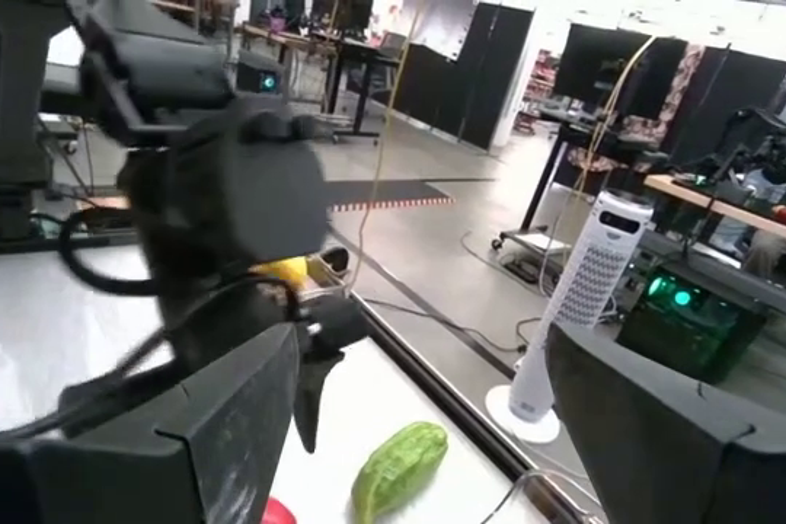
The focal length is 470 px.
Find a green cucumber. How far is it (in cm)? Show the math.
Position in the image: (403, 463)
Endpoints: (375, 451), (417, 493)
Apparent span = sqrt((417 - 375)**2 + (493 - 451)**2) = 59 px
Actual span ~ 5.4 cm
Distance = focal length * actual span / apparent span = 470 * 5.4 / 59 = 43.0 cm
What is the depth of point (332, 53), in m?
5.273
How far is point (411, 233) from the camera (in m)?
3.620
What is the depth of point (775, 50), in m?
3.456
